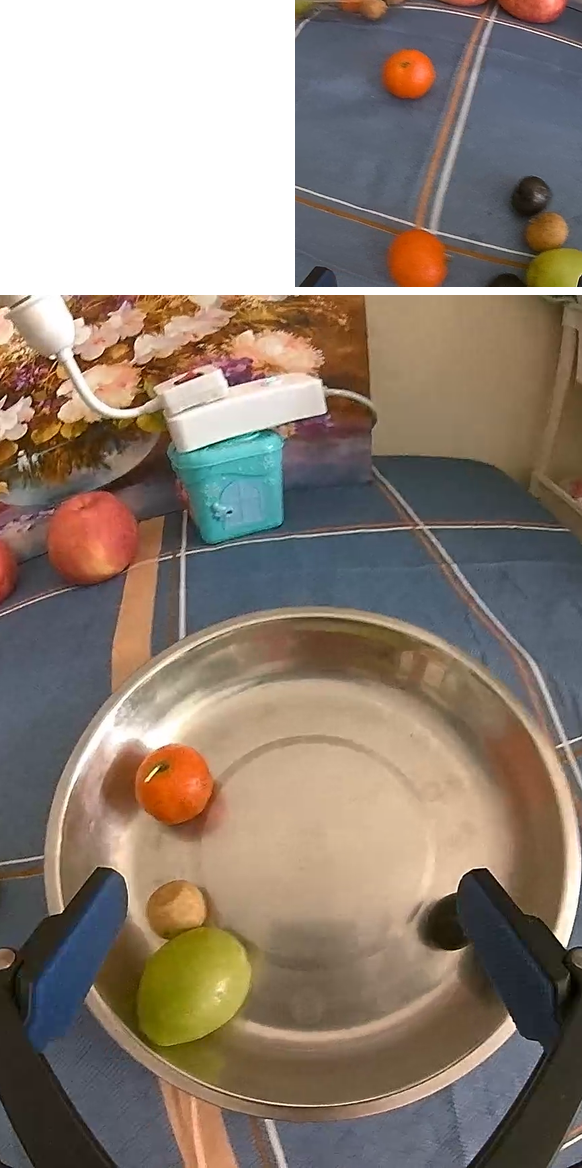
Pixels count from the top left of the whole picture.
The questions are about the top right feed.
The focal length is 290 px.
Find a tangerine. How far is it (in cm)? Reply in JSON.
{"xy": [418, 261], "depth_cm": 14.5}
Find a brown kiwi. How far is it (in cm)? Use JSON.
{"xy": [546, 231], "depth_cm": 16.5}
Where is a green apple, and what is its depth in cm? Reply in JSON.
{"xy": [561, 279], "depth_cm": 14.4}
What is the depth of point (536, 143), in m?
0.21
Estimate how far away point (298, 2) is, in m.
0.23
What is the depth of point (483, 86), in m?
0.23
